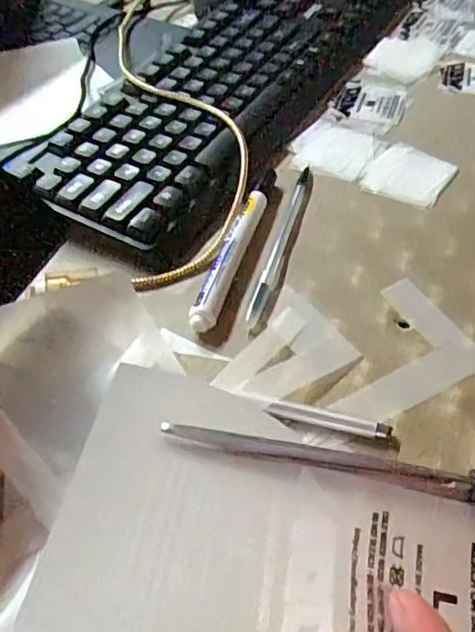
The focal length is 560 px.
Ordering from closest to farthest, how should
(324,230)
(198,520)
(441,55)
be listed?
(198,520) < (324,230) < (441,55)

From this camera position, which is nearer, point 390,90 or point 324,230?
point 324,230

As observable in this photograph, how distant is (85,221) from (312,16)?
0.32 m

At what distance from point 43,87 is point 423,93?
1.059ft

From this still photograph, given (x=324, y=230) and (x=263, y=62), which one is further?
(x=263, y=62)

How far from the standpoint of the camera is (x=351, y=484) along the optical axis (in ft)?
0.48

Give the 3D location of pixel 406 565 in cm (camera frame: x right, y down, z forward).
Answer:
(4.2, 6.3, 14.0)

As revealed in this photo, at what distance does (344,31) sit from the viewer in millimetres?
504

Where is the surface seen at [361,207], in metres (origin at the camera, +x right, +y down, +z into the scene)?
(0.084, -0.074, 0.378)

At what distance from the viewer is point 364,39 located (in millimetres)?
522

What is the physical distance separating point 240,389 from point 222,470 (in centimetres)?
13.4

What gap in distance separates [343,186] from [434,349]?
0.15m

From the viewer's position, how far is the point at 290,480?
0.15 metres

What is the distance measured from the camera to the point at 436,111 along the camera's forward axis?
1.453ft

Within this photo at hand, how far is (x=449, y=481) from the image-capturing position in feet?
0.48

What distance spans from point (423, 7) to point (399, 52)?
9.3 centimetres

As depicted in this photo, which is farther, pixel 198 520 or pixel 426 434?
pixel 426 434

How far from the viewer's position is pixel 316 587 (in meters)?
0.13

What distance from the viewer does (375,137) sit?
16.78 inches

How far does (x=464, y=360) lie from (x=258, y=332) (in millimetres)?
109

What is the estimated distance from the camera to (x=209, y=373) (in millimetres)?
295

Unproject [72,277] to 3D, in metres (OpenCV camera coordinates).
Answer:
(-0.098, -0.023, 0.334)

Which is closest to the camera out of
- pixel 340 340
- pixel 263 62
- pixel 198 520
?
pixel 198 520
